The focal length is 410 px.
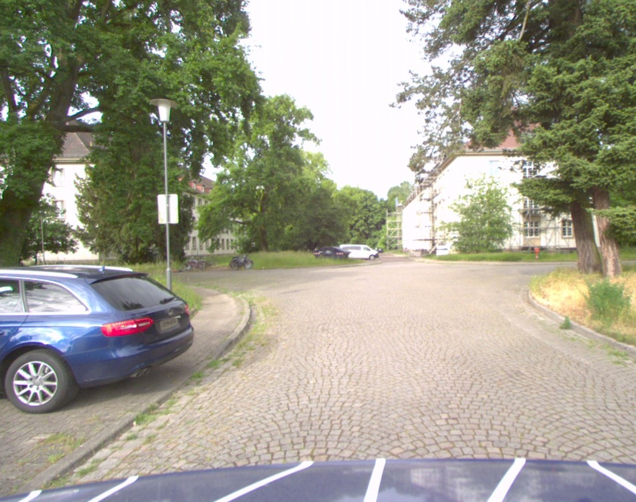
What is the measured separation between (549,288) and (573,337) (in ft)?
17.3

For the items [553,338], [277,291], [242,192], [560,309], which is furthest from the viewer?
[242,192]

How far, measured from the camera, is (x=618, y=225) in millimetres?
10027

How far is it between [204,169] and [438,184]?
37.7 metres

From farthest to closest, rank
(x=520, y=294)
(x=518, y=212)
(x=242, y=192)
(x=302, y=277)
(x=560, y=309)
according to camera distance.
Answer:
1. (x=242, y=192)
2. (x=518, y=212)
3. (x=302, y=277)
4. (x=520, y=294)
5. (x=560, y=309)

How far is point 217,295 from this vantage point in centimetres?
1628

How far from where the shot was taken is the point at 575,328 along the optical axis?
7.29 metres

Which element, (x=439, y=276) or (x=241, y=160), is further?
(x=241, y=160)

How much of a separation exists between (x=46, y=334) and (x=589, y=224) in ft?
47.8

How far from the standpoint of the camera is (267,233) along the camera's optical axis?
2168 inches

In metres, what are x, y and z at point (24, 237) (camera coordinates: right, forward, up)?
(-12.96, 21.05, 0.60)

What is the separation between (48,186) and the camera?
58.0ft

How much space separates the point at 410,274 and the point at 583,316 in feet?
47.7

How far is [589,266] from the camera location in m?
12.7

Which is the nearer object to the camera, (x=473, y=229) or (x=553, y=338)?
(x=553, y=338)

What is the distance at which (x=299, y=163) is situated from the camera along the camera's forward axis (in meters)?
57.4

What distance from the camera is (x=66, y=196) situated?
50.1 meters

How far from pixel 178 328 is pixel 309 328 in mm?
3798

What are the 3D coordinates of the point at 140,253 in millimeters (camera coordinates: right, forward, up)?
(-15481, 40190, -235)

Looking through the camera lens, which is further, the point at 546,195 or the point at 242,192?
the point at 242,192

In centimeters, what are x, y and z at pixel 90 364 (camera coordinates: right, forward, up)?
(-220, 450, -113)

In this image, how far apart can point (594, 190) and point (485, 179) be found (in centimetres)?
3150

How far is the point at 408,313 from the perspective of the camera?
10.0 metres
